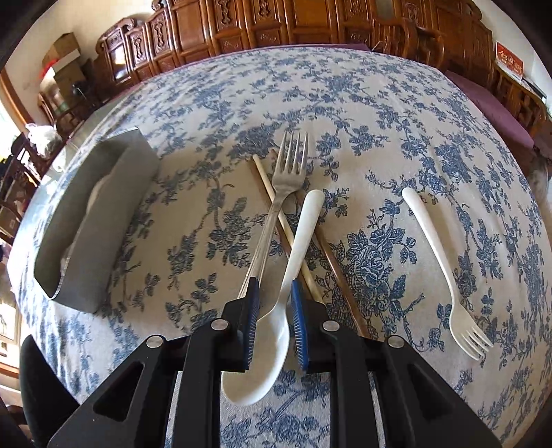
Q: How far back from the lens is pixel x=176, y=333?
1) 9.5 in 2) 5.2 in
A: 2)
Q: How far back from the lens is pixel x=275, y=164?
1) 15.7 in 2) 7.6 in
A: 2)
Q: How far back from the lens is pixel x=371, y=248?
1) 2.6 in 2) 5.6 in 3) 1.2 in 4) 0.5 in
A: 2)
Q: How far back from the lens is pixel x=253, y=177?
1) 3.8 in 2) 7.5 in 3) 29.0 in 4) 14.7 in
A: 2)
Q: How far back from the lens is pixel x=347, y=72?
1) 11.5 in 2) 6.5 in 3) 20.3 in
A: 1)
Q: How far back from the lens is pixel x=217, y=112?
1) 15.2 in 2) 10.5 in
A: 2)
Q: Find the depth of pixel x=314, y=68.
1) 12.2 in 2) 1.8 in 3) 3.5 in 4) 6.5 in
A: 1)
